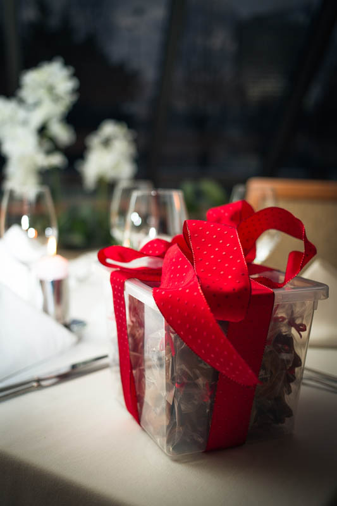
1. So which is further, the plastic box lid at pixel x=281, y=293 or the folded white napkin at pixel x=324, y=307?
The folded white napkin
2. Length of the lit candle at pixel x=54, y=283 (longest side) in centimetres?
9.6 cm
3. Let's figure out how wide the clear plastic box at pixel x=196, y=381 is. Measure in centimetres.
14.8 cm
